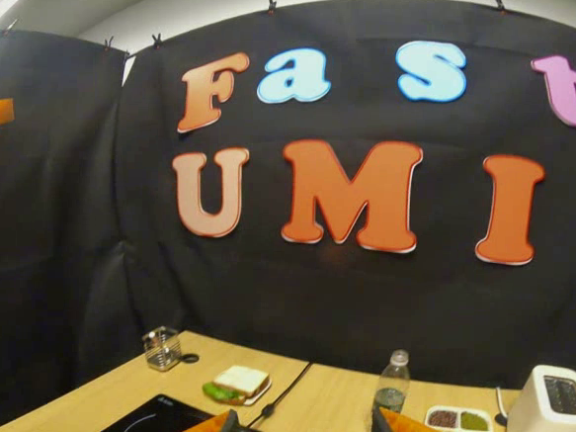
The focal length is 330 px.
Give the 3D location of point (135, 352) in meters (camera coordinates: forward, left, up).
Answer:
(1.010, 0.602, -0.562)

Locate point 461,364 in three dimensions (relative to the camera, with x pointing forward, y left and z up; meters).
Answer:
(0.659, -0.468, -0.426)

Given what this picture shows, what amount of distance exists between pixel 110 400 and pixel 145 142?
86.8 centimetres

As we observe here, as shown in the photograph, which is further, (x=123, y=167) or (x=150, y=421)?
(x=123, y=167)

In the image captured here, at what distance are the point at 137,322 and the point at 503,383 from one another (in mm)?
1273

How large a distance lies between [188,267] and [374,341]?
2.024 ft

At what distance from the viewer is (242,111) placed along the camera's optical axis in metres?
0.833

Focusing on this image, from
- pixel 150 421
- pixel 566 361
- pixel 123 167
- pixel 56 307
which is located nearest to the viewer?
pixel 150 421

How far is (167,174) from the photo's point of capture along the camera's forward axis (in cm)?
94.2

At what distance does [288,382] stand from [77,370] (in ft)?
2.632

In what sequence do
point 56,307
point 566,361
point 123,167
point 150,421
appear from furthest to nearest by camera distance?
1. point 123,167
2. point 56,307
3. point 566,361
4. point 150,421

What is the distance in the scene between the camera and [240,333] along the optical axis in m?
0.905

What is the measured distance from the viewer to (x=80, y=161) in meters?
0.944

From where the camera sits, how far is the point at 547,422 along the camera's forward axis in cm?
26.3

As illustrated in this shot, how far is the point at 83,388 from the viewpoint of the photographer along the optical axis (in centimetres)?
53.0

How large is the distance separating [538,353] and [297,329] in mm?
702

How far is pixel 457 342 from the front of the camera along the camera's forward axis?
66.5 cm

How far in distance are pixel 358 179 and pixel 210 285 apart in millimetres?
557

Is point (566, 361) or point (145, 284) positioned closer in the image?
point (566, 361)

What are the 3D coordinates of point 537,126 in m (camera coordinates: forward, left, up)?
(0.559, -0.581, 0.288)

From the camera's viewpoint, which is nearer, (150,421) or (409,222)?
(150,421)

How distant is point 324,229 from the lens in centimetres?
78.6

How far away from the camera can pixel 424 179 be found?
685 mm
